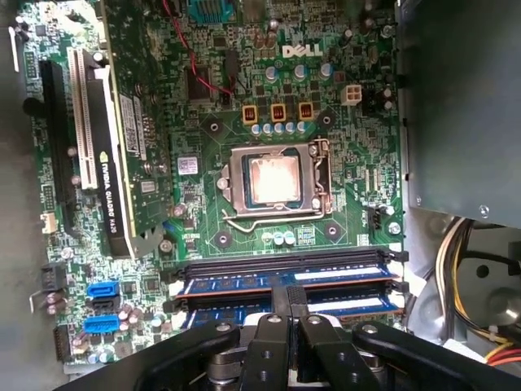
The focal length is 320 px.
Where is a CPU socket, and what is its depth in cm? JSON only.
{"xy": [266, 181], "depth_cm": 21.2}
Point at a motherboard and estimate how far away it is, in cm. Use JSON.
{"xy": [210, 132], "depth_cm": 21.4}
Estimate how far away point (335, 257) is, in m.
0.22
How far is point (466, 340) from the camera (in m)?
0.23
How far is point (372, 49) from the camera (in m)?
0.21
